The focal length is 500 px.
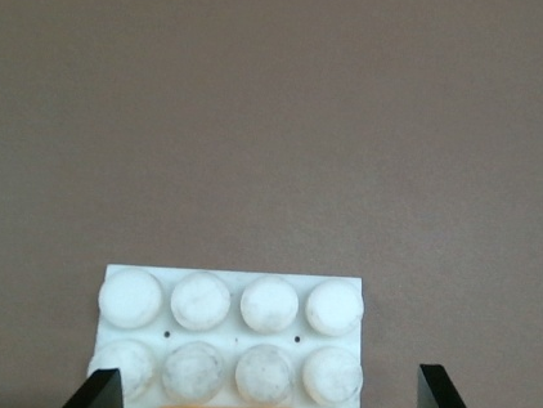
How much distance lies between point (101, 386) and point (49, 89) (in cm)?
18.4

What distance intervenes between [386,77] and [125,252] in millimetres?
172

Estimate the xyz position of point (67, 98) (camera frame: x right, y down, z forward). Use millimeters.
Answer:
(-108, -56, 268)

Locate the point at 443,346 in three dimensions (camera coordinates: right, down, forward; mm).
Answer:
(87, 72, 248)

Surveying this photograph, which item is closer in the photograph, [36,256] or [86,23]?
[36,256]

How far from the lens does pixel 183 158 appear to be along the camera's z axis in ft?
0.866

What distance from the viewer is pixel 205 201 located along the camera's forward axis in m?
0.259

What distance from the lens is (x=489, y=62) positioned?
0.290 meters

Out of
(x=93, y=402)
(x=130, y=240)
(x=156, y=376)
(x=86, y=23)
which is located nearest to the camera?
(x=93, y=402)

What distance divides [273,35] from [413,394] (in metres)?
0.207

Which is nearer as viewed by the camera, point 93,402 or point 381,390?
point 93,402

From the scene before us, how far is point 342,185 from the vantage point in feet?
0.872

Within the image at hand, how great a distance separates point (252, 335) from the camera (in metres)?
0.235

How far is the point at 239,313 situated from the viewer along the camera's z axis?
0.237 meters

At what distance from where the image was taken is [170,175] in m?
0.261

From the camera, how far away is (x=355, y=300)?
0.761ft

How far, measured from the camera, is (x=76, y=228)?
0.828ft

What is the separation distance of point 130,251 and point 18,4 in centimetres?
15.4

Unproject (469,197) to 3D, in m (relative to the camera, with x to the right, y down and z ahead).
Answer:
(0.109, -0.004, 0.268)

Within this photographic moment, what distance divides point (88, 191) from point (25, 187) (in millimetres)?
31

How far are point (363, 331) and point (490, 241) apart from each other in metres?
0.086

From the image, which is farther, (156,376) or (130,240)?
(130,240)

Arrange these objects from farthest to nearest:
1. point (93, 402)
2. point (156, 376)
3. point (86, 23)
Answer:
1. point (86, 23)
2. point (156, 376)
3. point (93, 402)
